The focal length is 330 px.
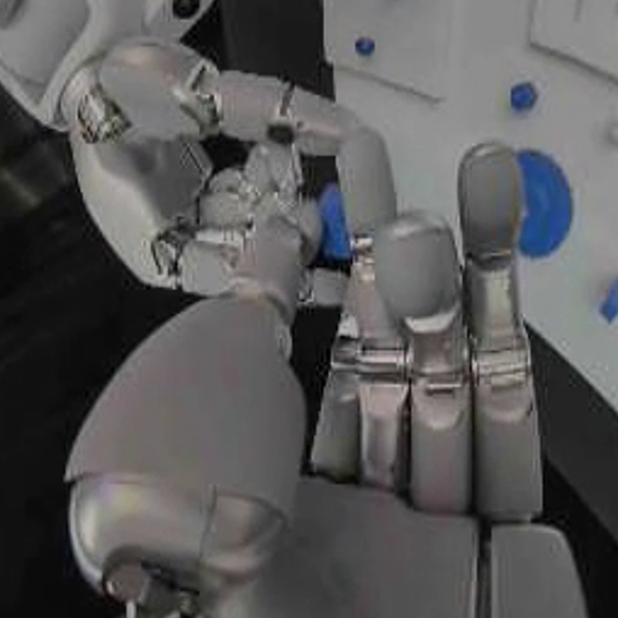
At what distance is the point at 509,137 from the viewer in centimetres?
19.7

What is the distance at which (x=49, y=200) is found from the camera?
3.363 ft

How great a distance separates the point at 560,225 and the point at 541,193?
0.021 meters

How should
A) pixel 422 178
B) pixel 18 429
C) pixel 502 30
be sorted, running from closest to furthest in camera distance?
pixel 502 30 < pixel 422 178 < pixel 18 429

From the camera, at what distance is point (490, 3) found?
6.38 inches

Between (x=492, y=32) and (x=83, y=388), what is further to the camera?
(x=83, y=388)

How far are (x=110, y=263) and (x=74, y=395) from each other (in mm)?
449

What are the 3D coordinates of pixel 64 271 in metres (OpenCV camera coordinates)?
(-0.926, -0.106, 1.051)

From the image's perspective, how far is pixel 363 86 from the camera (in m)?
0.300

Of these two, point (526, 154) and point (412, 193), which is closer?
point (526, 154)

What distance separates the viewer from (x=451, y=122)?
0.768ft

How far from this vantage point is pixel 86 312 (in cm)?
92.3

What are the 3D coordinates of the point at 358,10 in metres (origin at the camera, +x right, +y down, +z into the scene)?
(0.045, -0.211, 0.246)

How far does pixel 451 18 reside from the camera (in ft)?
0.619

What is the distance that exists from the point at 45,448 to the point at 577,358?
100.2cm

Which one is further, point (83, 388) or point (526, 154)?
point (83, 388)

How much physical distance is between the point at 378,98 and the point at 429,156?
0.233ft

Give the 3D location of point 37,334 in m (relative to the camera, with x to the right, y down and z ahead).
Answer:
(-0.886, 0.077, 0.868)

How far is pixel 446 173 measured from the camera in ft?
0.854

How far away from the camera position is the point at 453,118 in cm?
23.0

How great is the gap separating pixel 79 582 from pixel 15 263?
109.3 centimetres

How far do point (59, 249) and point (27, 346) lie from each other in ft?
1.369

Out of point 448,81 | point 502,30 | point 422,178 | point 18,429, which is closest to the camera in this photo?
point 502,30
